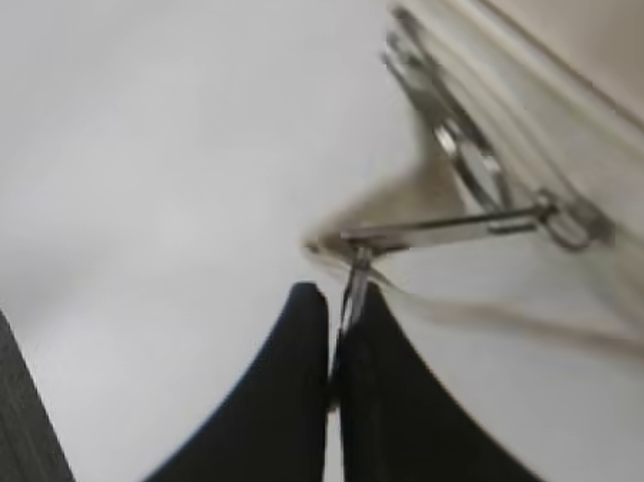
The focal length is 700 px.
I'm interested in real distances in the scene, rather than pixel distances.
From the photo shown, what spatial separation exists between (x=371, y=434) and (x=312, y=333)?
2.5 centimetres

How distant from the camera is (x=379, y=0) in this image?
8.31 inches

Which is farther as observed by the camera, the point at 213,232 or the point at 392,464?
the point at 213,232

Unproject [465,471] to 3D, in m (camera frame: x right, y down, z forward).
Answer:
(0.014, 0.022, 0.070)

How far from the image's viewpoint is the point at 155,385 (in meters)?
0.217

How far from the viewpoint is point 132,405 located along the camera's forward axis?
8.61 inches

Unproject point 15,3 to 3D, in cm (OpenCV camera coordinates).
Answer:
(-12.7, -9.8, 29.1)

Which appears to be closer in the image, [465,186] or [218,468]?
[218,468]

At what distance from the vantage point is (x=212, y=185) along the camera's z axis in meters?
0.224

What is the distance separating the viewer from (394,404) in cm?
8.3

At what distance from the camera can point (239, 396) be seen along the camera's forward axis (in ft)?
0.283

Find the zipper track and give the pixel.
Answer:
(508,99)

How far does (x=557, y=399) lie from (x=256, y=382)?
102 millimetres

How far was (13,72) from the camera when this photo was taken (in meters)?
0.282

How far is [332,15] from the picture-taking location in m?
0.217

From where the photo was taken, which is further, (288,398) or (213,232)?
(213,232)

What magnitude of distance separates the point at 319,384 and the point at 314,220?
0.379ft

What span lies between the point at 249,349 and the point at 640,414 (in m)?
0.103
